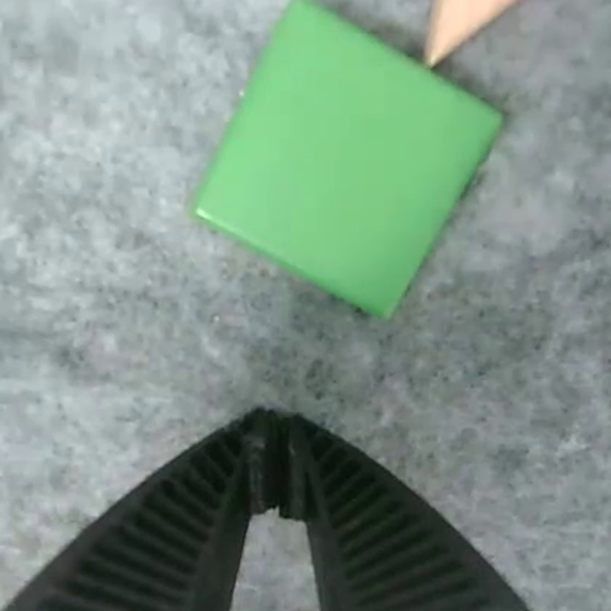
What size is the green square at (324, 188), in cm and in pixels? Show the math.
Actual size: about 3.4 cm
Opposite edges: (281, 263), (402, 54)
Apparent size = sqrt((402 - 281)^2 + (263 - 54)^2) = 241 px
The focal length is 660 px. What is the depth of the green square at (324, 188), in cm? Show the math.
Depth = focal length * actual size / apparent size = 660 * 3.4 / 241 = 9.3 cm
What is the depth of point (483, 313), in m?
0.11
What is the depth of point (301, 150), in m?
0.10
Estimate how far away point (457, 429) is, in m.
0.12
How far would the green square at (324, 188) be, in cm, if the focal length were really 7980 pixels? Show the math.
Depth = focal length * actual size / apparent size = 7980 * 3.4 / 241 = 112.6 cm
